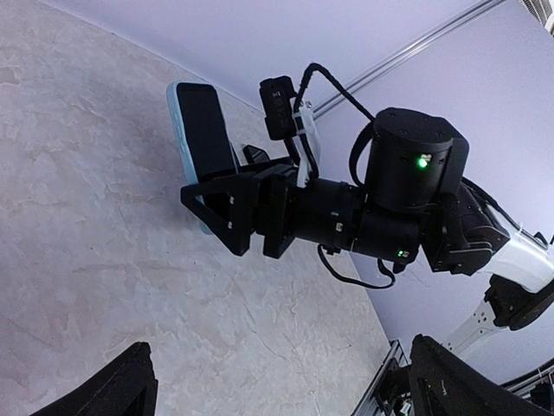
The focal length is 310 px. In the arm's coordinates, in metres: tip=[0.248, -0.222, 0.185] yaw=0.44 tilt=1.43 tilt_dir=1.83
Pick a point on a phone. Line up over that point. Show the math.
Phone: pixel (209, 155)
Where the gripper would land: (93, 400)
Offset right in the picture ~ -0.014 m (measured in the arm's xy plane; from this camera angle, the point appears right of the landing spot)
Offset up in the picture ~ 0.195 m
Picture right, in the arm's axes = (cos(yaw), sin(yaw)) = (cos(0.44), sin(0.44)) = (0.905, 0.426)
Picture up, in the arm's axes = (-sin(yaw), cos(yaw)) = (-0.426, 0.905)
Move = offset right * picture right + offset up * picture up = -0.014 * (0.905, 0.426) + 0.195 * (-0.426, 0.905) = (-0.096, 0.171) m
Target = tip + move = (0.248, -0.222) + (-0.096, 0.171) = (0.152, -0.051) m
Distance to move = sqrt((-0.096)**2 + 0.171**2) = 0.196 m
Already lined up (within 0.02 m)? 0.196 >= 0.02, so no
